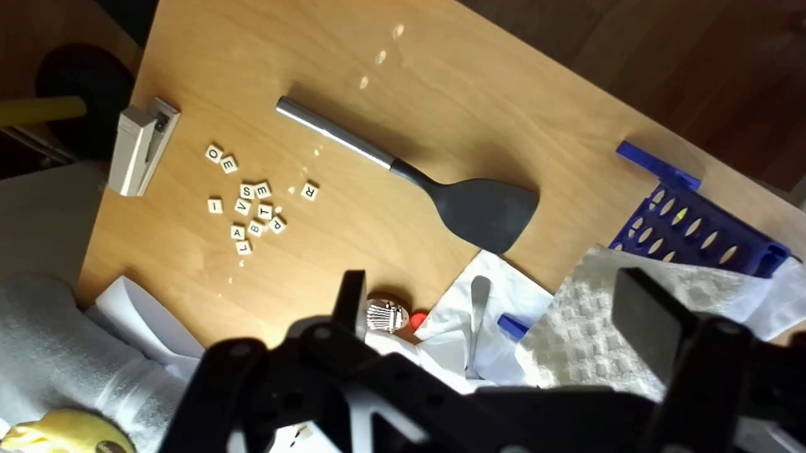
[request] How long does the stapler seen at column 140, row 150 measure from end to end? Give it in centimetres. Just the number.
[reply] 13.7
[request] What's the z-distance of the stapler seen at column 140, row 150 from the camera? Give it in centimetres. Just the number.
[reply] 58.1
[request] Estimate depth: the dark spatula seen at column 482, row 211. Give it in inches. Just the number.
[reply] 21.8
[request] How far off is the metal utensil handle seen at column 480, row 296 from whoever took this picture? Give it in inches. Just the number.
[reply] 24.3
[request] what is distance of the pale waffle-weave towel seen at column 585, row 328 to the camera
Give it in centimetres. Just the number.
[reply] 38.3
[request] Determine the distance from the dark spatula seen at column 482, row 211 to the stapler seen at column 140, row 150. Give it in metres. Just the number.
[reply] 0.433
